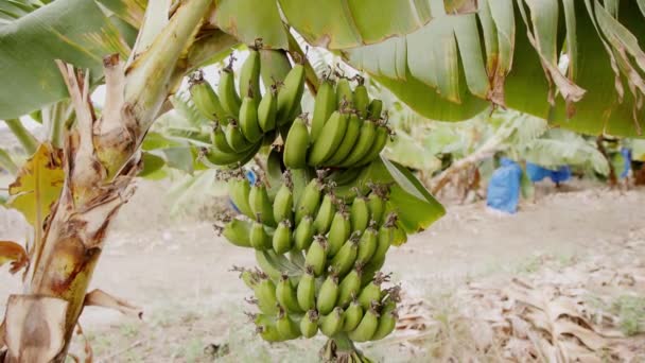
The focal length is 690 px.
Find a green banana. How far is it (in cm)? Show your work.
Pixel: (323, 107)
Opposite edges: (313, 140), (330, 80)
Apparent span = sqrt((330 - 313)**2 + (140 - 80)**2) = 62 px
Actual span ~ 15.8 cm
Depth = focal length * actual span / apparent span = 690 * 15.8 / 62 = 175.8 cm
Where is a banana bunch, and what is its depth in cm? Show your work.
Pixel: (316, 258)
Opposite edges: (233, 173), (386, 334)
Apparent span = sqrt((386 - 233)**2 + (334 - 173)**2) = 222 px
Actual span ~ 54.5 cm
Depth = focal length * actual span / apparent span = 690 * 54.5 / 222 = 169.4 cm
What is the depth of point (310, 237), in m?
1.663
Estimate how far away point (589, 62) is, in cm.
216.9
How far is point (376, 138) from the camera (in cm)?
177.9
